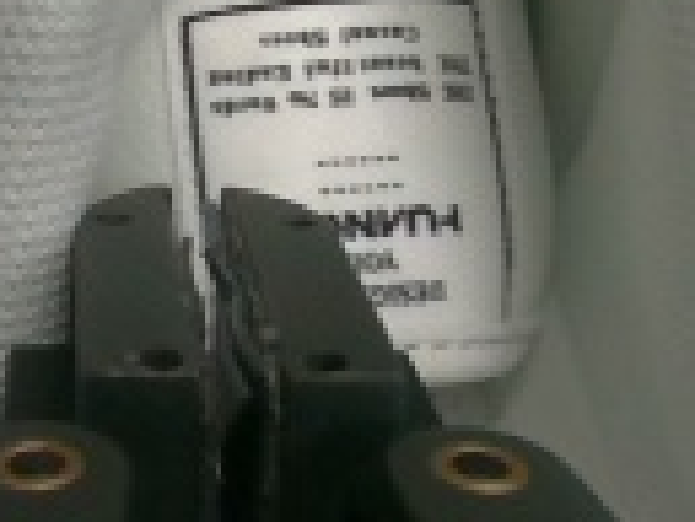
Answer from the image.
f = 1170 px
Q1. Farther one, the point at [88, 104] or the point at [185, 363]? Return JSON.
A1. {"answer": "point at [88, 104]"}

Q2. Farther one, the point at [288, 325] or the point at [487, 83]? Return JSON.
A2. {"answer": "point at [487, 83]"}

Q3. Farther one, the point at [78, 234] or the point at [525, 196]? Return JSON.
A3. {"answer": "point at [525, 196]"}

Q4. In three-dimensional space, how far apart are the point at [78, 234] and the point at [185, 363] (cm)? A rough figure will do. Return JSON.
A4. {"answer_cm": 3}

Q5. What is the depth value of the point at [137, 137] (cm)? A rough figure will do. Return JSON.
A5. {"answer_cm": 14}

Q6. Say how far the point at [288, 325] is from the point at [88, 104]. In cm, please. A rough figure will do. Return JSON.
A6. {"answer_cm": 3}

